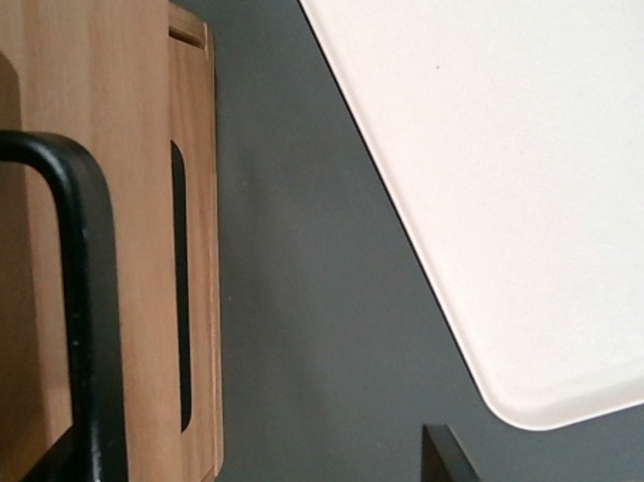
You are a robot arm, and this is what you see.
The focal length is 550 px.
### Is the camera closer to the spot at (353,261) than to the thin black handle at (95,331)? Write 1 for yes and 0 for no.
0

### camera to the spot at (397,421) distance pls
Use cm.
40.3 cm.

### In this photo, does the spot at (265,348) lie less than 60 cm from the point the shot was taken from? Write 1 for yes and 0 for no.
1

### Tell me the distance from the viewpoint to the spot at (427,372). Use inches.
15.4 in.

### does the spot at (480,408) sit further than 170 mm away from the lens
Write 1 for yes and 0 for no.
1

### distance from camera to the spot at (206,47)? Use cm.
37.8 cm.

